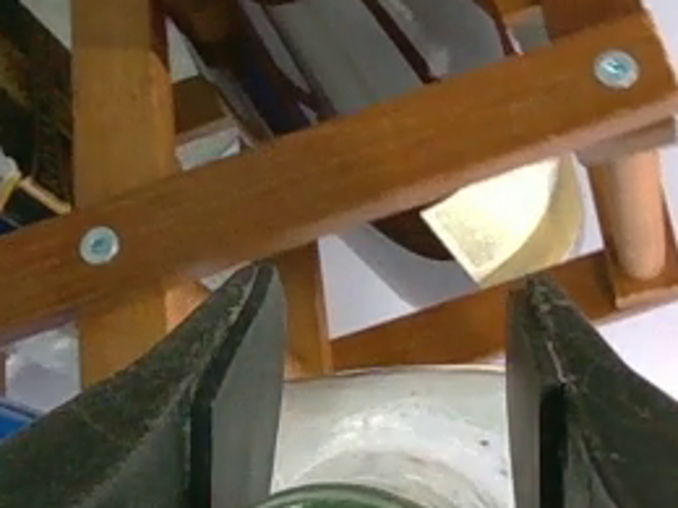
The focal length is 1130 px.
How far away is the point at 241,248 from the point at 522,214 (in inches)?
4.86

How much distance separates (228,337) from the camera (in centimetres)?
12.0

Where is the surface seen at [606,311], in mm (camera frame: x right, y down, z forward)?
(75, 16, 313)

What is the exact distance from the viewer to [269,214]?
0.715 ft

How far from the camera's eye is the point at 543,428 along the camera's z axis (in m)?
0.102

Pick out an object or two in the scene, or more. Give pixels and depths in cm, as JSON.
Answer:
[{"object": "wine rack", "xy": [361, 149], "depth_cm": 21.6}]

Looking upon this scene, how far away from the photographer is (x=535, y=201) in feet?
1.052

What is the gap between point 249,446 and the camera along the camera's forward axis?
5.04 inches

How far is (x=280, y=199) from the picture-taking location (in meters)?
0.218

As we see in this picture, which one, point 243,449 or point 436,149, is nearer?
point 243,449

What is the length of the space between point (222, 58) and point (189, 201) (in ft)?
0.157

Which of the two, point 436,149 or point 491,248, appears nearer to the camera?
point 436,149

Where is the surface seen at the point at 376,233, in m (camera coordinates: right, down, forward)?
(0.012, -0.007, 0.334)

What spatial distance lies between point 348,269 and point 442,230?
0.051 metres

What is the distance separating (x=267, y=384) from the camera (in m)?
0.138

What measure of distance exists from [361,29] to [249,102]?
36 millimetres

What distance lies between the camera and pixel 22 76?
0.881 feet

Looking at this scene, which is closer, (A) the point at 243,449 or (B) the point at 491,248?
(A) the point at 243,449
